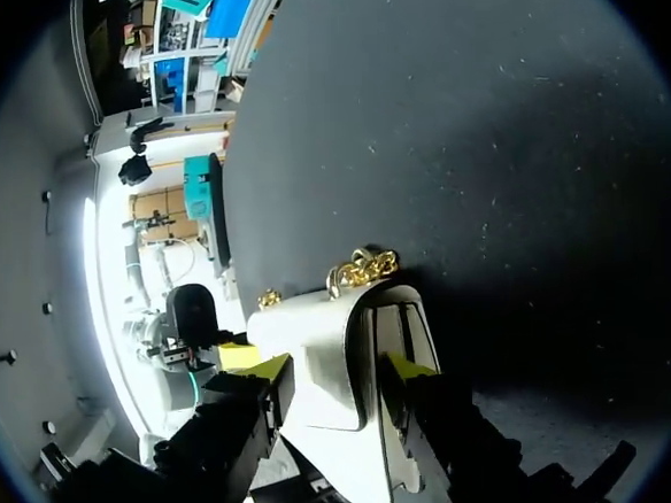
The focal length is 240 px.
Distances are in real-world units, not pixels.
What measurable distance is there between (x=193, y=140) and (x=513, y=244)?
3629 mm

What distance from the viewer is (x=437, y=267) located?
0.099 m

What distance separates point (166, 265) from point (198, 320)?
2138 millimetres

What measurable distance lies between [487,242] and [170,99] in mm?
4075

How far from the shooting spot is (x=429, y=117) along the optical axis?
87 millimetres

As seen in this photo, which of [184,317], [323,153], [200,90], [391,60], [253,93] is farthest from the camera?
[200,90]

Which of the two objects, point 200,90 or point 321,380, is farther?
point 200,90

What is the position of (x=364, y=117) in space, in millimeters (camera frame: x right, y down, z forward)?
(16, -75, 121)

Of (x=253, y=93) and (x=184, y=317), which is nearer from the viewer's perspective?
(x=184, y=317)

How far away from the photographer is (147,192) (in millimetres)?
2510

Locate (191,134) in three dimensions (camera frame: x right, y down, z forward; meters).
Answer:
(-1.914, -1.583, 2.558)

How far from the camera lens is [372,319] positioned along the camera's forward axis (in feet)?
0.334

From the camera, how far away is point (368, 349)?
0.325ft

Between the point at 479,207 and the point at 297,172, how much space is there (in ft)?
0.535

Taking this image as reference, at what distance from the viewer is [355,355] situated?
0.102 metres

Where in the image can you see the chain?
(362,268)

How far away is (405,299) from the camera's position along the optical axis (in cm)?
10.6

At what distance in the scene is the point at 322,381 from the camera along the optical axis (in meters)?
0.113
